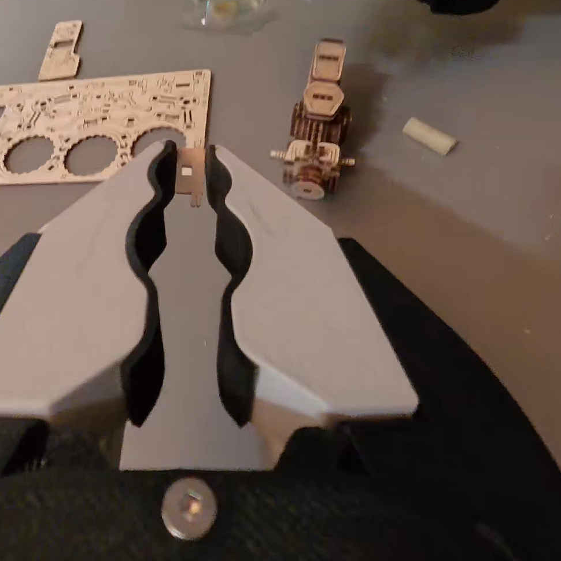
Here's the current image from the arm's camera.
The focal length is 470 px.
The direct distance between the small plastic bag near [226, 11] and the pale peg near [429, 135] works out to 18 cm.
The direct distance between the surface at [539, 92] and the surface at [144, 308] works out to 28 cm.
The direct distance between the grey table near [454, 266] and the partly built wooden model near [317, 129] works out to 9 cm.
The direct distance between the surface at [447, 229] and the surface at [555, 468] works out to 17 cm.
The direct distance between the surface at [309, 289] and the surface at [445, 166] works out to 19 cm.
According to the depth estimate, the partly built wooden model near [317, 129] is 22 cm from the camera.
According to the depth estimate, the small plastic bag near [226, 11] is 31 cm from the camera.
